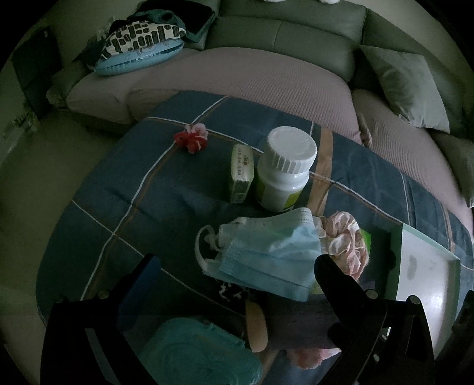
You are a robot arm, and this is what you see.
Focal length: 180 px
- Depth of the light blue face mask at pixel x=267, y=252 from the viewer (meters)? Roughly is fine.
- The light blue face mask at pixel x=267, y=252 sits about 0.13 m away.
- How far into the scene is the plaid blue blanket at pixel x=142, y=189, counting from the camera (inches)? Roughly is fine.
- Roughly 9 in from the viewpoint.
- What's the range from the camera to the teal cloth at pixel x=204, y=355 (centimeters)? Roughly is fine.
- It's roughly 8 cm from the lens.
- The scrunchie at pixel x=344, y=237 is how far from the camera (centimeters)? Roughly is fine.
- 15 cm from the camera.
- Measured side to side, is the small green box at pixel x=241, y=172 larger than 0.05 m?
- No.
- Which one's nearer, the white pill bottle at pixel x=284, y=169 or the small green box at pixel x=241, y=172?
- The white pill bottle, by the look of it.
